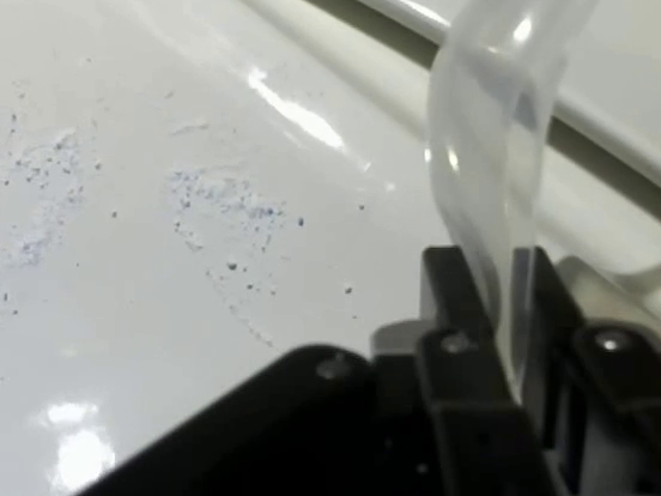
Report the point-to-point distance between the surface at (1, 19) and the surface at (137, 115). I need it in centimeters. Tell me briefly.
About 6.5 cm, straight-line.
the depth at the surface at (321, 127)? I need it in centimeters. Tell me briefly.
24.5 cm from the camera.
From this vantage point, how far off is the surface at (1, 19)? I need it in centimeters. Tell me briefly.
Its depth is about 28.7 cm.
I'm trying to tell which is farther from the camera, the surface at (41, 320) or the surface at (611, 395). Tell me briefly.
The surface at (41, 320), it's more distant.
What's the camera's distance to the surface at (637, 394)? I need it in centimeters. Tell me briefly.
11.3 cm, roughly.
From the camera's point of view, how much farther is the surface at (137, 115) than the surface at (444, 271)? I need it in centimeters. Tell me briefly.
10.7 cm more distance.
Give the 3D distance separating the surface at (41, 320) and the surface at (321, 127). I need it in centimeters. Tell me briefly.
Approximately 10.7 cm.
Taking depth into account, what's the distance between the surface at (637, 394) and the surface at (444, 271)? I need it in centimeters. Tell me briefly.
They're about 5.0 cm apart.
